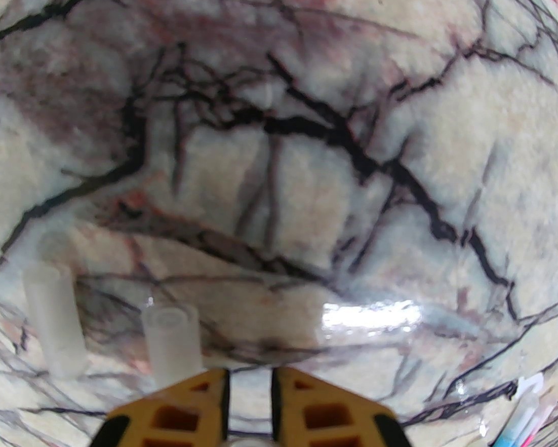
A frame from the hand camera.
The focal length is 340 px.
In this photo, of the point at 367,367 and the point at 70,308, the one closer to the camera is the point at 70,308.
A straight line from the point at 42,440 to the point at 408,13 would be 9.2 inches long.
The estimated distance from the point at 367,367 to the point at 158,198 is 3.4 inches.
